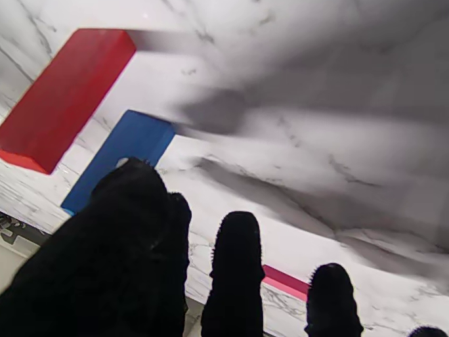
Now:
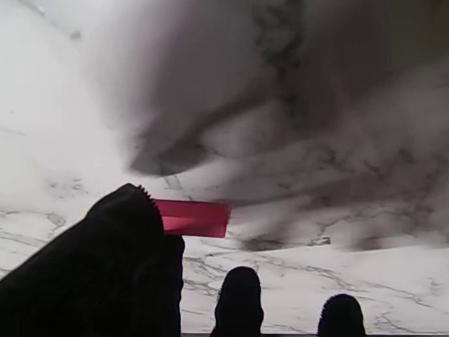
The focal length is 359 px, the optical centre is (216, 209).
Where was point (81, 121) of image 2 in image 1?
[300, 251]
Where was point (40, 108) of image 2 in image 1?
[287, 240]
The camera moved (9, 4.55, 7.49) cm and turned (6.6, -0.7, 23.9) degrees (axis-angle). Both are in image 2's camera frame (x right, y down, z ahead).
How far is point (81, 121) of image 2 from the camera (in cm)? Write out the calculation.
Match in image 1: (300, 251)
Lens distortion: small
Without the rotation = (300, 251) rotated by (-6.6, 0.7, -23.9) degrees = (324, 253)
Shift in x = 324 − 81 = 243 px
Pixels from centre = 324 − 216 = 108 px
Depth = (focal length × move right − pixels from centre × move ahead) ÷ shift = (359 × 9 − 108 × 7.49) ÷ 243 = (3231 − 808.92) ÷ 243 = 2422.08 ÷ 243 = 10.0 cm
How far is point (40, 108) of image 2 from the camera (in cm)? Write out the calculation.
Match in image 1: (287, 240)
Lens distortion: small
Without the rotation = (287, 240) rotated by (-6.6, 0.7, -23.9) degrees = (307, 248)
Shift in x = 307 − 40 = 267 px
Pixels from centre = 307 − 216 = 91 px
Depth = (focal length × move right − pixels from centre × move ahead) ÷ shift = (359 × 9 − 91 × 7.49) ÷ 267 = (3231 − 681.59) ÷ 267 = 2549.41 ÷ 267 = 9.5 cm
